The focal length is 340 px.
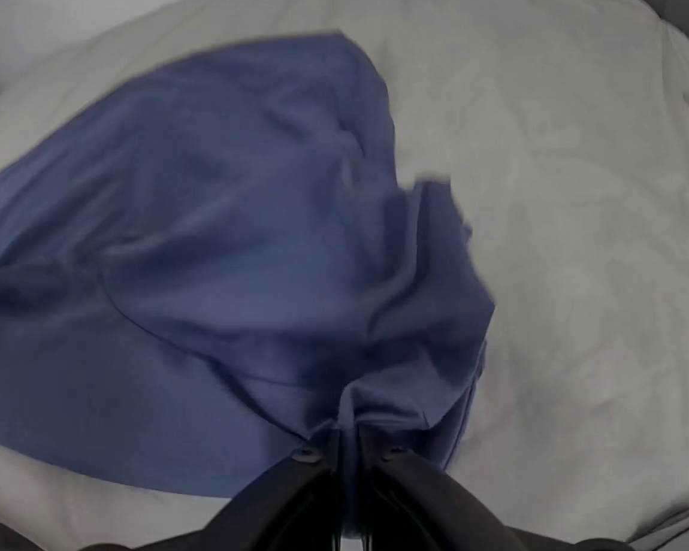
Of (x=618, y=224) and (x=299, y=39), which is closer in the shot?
(x=618, y=224)

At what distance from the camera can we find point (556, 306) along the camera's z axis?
0.477ft

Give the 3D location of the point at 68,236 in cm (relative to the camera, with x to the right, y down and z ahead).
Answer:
(-22.3, -3.3, 21.6)

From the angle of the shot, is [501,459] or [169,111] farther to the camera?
[169,111]

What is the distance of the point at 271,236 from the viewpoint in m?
0.188

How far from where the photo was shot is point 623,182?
17.6cm

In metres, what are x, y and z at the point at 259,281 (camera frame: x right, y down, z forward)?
(-0.044, 0.003, 0.173)

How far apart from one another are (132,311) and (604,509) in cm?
26.8

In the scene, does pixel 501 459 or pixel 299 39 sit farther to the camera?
pixel 299 39

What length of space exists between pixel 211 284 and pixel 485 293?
0.461 ft

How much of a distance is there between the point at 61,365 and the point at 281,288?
163 millimetres

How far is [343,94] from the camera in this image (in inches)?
9.58

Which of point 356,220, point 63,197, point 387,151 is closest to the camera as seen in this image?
point 356,220

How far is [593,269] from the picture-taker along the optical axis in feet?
0.495

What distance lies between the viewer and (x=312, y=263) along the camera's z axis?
0.576ft

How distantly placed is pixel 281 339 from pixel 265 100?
0.666ft

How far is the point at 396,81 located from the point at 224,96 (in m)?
0.152

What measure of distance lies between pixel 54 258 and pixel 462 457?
30.3 cm

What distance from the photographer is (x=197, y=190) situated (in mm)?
219

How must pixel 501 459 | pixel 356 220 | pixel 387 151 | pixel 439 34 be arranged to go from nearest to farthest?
pixel 501 459 < pixel 356 220 < pixel 387 151 < pixel 439 34

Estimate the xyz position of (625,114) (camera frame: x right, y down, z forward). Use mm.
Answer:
(246, -145, 210)

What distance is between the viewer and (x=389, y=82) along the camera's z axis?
0.815ft

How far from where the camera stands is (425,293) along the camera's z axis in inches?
6.12
